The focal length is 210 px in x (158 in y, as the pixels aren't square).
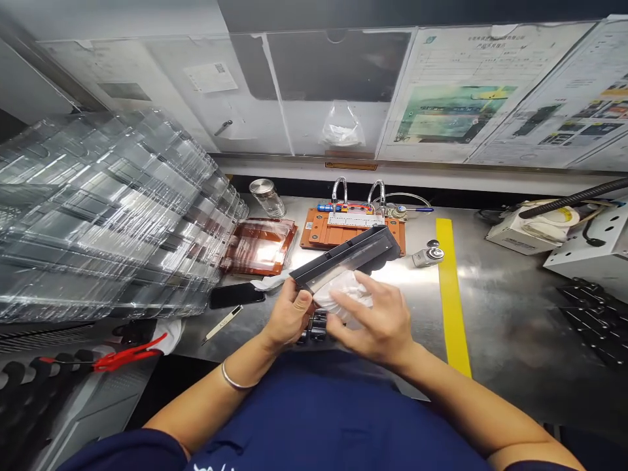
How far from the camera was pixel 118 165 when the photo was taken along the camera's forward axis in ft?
1.08

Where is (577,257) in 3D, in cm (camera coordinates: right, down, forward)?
(69.4, 7.5, 53.7)

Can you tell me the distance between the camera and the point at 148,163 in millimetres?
373

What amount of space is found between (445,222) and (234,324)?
31.37 inches

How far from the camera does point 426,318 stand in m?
0.57

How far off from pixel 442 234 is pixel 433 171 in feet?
0.90

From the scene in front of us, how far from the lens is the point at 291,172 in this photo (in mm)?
676

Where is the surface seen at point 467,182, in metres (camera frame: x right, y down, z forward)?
(0.480, -0.222, 0.635)

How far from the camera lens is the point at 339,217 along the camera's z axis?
2.099 feet

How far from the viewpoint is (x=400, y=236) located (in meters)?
0.62

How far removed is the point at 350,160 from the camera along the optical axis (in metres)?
0.56

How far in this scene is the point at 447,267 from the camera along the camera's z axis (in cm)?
63.1

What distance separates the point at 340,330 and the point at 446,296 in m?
0.50

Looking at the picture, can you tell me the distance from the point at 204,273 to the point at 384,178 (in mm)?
650

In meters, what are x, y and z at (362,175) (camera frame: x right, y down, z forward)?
(0.152, -0.250, 0.637)

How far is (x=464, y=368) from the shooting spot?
512mm

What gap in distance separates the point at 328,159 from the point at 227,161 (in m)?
0.33

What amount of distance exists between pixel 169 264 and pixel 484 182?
2.978 ft
